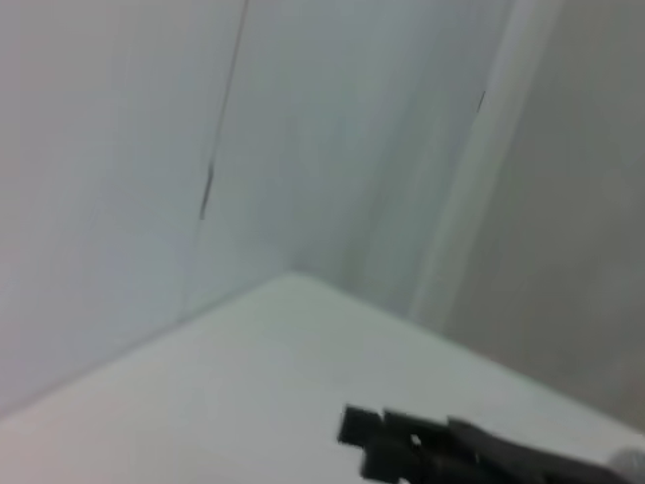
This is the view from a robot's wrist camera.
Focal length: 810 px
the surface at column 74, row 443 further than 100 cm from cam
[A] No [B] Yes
A

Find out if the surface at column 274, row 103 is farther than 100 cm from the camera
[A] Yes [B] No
B

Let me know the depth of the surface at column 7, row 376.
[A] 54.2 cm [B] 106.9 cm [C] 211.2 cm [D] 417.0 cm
A

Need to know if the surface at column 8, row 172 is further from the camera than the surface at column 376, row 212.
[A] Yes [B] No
B

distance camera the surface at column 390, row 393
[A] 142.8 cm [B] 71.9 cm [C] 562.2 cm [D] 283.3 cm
B

